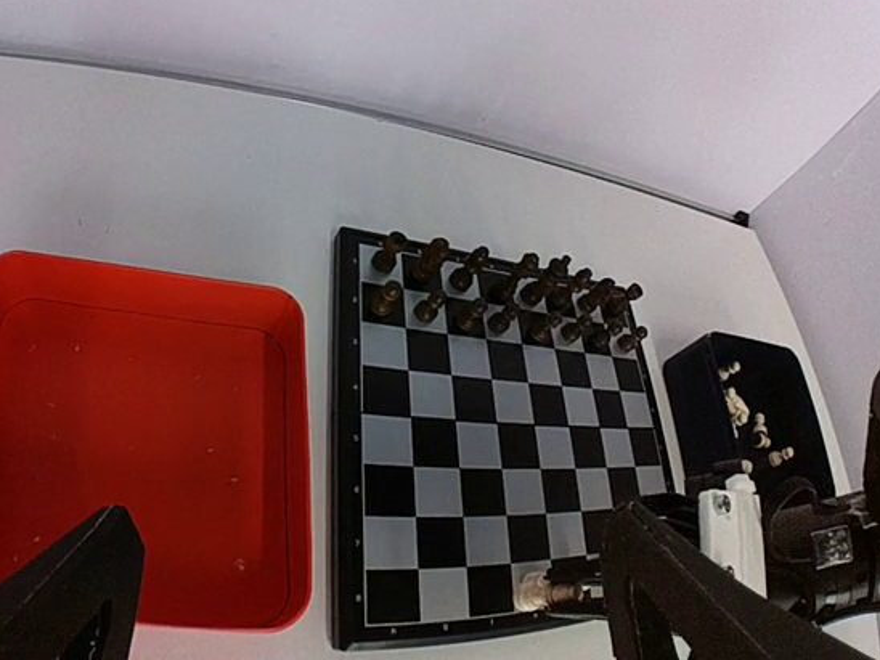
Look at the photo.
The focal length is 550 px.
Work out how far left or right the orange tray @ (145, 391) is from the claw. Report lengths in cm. Roughly 13.3 cm left for the orange tray @ (145, 391).
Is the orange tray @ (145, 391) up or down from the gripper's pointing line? For pointing at the orange tray @ (145, 391), the required vertical shift in the gripper's own frame is down.
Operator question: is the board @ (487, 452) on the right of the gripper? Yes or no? yes
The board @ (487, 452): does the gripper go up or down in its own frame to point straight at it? In the end effector's frame, the vertical direction toward the board @ (487, 452) is down.
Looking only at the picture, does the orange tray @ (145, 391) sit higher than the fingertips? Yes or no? Yes.
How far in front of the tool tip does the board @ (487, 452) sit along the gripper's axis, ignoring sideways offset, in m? Looks like 0.192 m.
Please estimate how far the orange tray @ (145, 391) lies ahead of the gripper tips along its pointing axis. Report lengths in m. Approximately 0.177 m.
